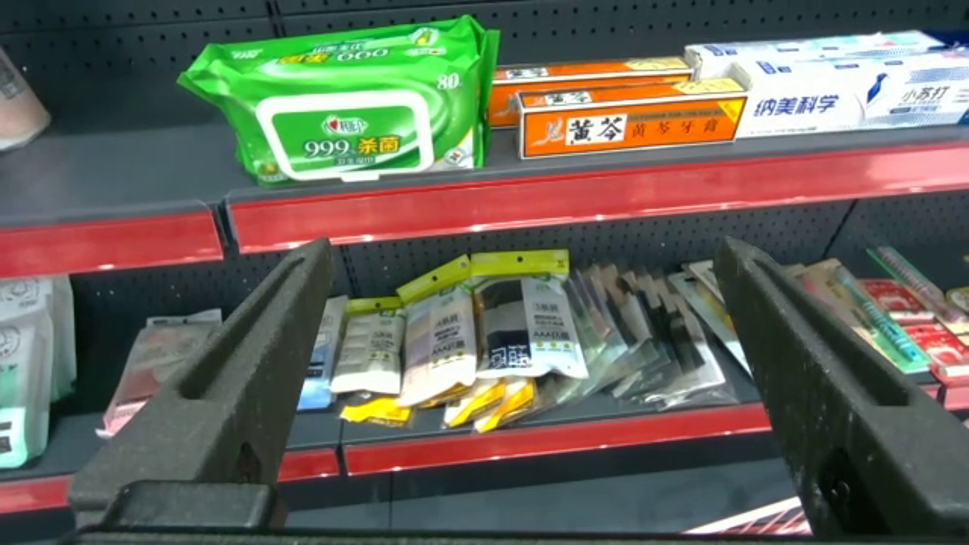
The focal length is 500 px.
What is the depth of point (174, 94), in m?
0.554
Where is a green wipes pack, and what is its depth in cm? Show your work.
Position in the image: (355, 106)
Endpoints: (229, 118), (489, 90)
Size in the image = sqrt((489 - 229)^2 + (118 - 90)^2) = 262 px
Real size ≈ 18.6 cm
Distance from the camera = focal length * real size / size in the image = 500 * 18.6 / 262 = 35.5 cm
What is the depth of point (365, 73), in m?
0.332
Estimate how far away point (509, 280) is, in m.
0.752
